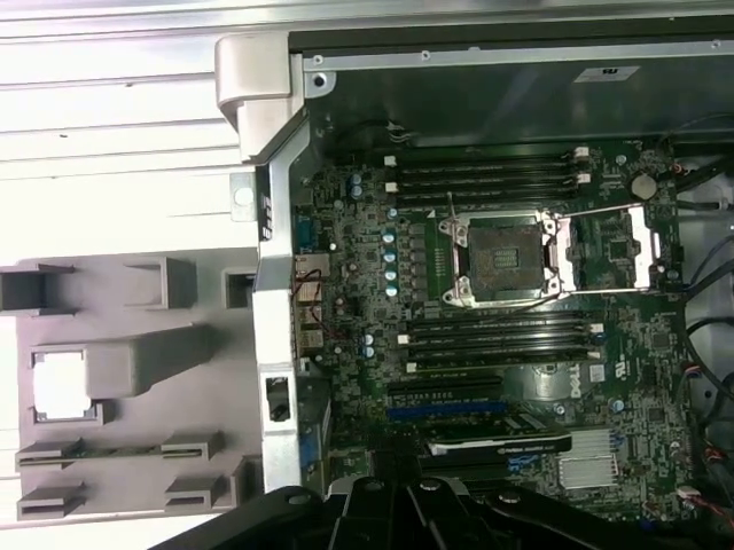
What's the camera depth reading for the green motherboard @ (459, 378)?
Its depth is about 14.0 inches.
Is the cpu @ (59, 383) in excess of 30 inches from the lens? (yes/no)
No
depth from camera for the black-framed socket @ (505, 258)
The black-framed socket @ (505, 258) sits about 14.0 inches away.
